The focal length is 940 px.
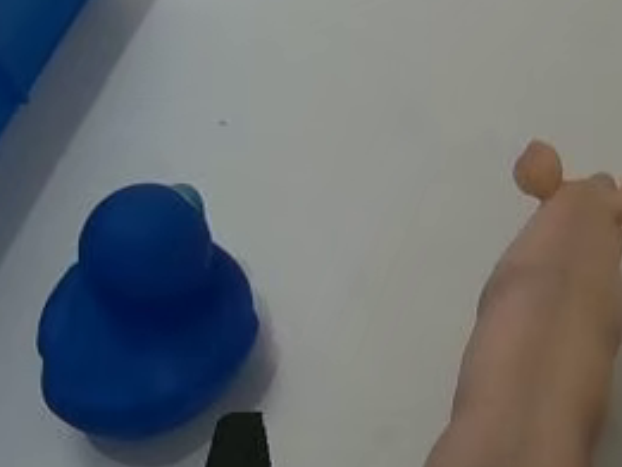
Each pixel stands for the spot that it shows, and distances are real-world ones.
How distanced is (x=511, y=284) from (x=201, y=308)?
6.4cm

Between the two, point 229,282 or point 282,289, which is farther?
point 282,289

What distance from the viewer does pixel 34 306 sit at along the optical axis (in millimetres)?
237

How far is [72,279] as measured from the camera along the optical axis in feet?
0.681

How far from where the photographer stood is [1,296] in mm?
239

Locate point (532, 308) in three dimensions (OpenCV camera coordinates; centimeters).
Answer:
(4.2, 1.4, 17.5)

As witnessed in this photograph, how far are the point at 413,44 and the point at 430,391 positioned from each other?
0.110 metres

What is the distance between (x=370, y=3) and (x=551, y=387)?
6.12 inches

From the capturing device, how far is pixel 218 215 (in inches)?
9.68

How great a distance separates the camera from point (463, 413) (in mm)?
168

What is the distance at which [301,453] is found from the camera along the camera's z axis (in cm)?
20.7

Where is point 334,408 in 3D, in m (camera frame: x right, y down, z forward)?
(0.006, 0.039, 0.212)

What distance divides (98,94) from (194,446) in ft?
0.370

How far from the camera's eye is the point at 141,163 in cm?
25.9

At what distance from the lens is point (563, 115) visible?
0.250 meters

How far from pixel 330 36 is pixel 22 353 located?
0.400 feet

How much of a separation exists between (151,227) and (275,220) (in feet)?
0.194

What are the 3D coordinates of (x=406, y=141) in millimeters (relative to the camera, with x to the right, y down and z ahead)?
(26, -25, 251)

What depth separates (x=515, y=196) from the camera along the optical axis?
0.778ft

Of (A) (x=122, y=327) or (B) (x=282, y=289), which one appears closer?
(A) (x=122, y=327)
